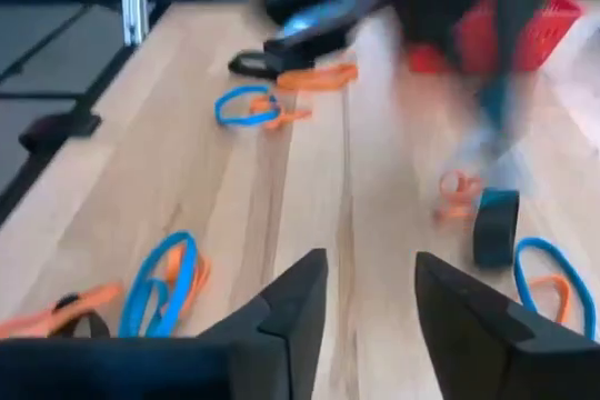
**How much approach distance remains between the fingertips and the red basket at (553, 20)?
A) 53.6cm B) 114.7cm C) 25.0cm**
C

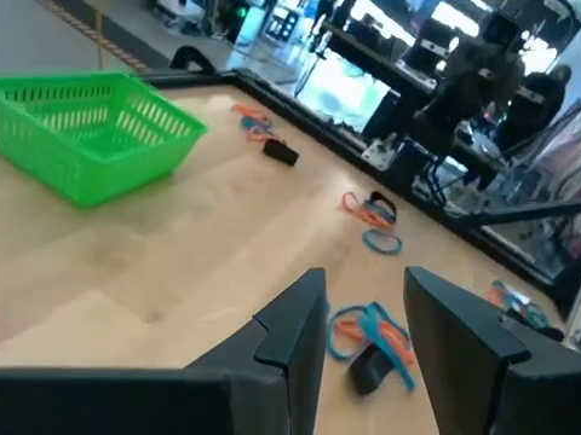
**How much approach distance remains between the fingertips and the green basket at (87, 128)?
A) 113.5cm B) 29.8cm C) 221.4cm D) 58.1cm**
B

